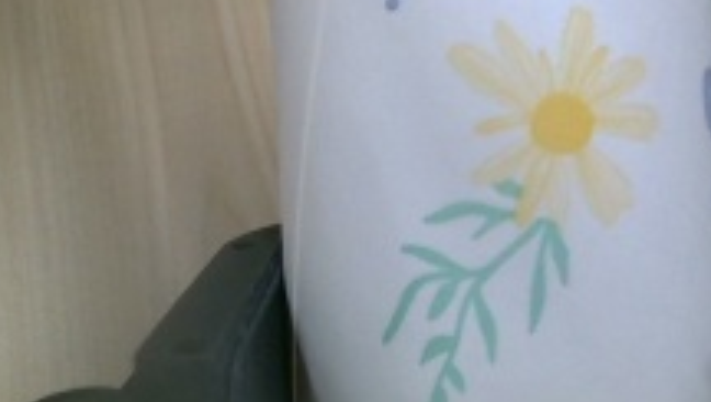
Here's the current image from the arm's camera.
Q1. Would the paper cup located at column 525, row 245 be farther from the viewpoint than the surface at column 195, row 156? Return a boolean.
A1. False

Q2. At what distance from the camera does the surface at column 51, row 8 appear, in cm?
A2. 20.8 centimeters

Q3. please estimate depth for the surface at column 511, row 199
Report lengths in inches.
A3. 2.2 inches

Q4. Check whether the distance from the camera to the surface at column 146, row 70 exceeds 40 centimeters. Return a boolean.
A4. False

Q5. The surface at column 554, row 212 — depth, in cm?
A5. 5.6 centimeters

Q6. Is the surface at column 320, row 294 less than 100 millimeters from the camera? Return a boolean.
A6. True

